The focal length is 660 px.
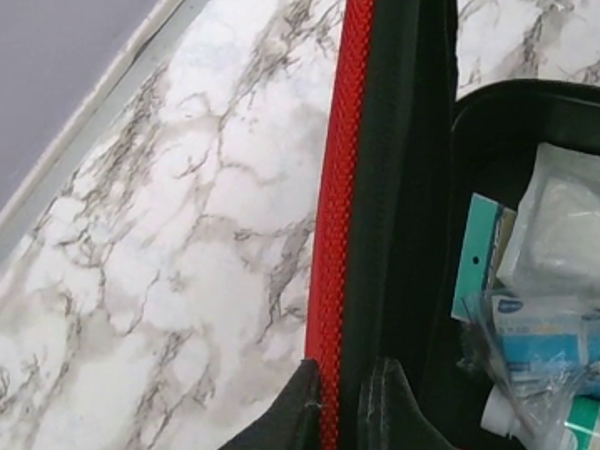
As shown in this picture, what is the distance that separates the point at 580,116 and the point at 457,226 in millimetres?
97

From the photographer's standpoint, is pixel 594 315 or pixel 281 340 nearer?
pixel 594 315

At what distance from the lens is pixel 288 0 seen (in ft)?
1.740

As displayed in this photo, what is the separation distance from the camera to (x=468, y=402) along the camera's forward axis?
1.247 ft

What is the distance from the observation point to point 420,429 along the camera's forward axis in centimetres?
9.7

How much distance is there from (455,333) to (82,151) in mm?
347

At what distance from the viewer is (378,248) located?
0.133 m

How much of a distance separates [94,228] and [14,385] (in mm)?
138

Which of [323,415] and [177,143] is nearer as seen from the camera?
[323,415]

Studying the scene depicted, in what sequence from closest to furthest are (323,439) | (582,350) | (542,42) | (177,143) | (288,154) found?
1. (323,439)
2. (582,350)
3. (542,42)
4. (288,154)
5. (177,143)

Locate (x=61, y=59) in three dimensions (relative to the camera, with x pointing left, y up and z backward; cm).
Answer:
(18.4, 12.7, -55.2)

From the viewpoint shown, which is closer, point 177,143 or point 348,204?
point 348,204

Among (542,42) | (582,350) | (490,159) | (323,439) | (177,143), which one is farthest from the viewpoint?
(177,143)

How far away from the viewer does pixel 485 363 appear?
0.357 meters

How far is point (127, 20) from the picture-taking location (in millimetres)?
573

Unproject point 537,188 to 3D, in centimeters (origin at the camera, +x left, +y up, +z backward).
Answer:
(-14.5, 2.3, -39.0)

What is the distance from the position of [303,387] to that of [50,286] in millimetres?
462

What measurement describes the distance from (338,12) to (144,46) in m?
0.169

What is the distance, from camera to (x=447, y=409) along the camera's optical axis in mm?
385

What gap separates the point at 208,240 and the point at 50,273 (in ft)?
0.453

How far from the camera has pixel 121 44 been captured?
1.898 feet

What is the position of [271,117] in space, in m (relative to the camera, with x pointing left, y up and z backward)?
(0.020, 0.079, -0.508)

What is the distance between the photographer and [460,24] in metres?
0.474
